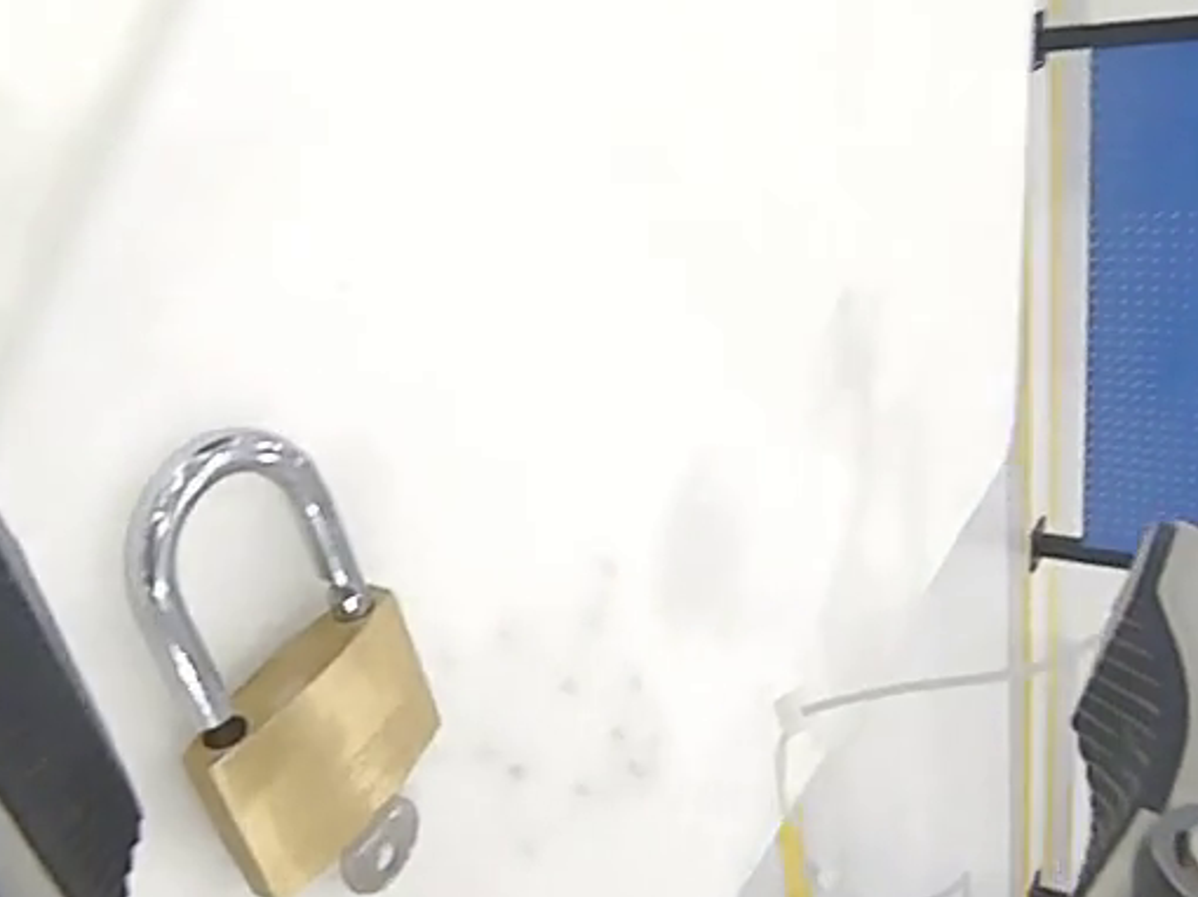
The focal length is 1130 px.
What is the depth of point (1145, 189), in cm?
283.8
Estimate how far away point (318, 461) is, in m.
0.19
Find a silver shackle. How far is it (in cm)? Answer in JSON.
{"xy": [226, 454], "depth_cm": 17.4}
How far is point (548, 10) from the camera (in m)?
0.23
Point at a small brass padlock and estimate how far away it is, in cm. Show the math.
Location: (299, 764)
Opposite edges: (182, 694), (404, 626)
Size in the image = sqrt((404 - 182)^2 + (694 - 626)^2) = 232 px
True size: about 4.0 cm
Distance from the camera = focal length * true size / size in the image = 1130 * 4.0 / 232 = 19.5 cm
